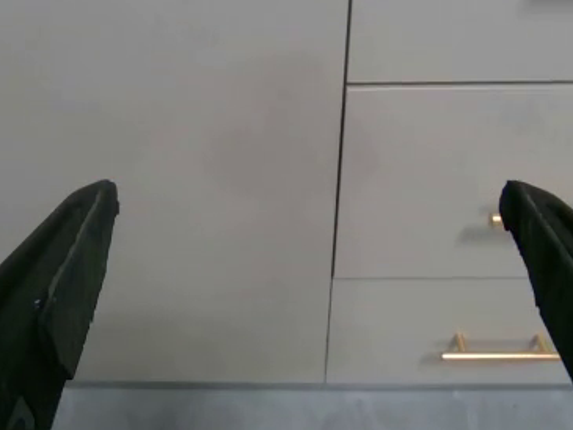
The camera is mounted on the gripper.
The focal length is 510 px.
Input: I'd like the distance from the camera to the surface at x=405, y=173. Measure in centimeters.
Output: 44
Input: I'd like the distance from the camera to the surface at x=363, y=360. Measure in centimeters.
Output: 65
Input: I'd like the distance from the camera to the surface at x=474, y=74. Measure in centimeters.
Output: 38
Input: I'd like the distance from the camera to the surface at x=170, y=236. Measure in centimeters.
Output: 50
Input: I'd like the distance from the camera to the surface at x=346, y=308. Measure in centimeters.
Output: 57
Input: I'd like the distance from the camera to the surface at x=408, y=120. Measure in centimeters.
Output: 40
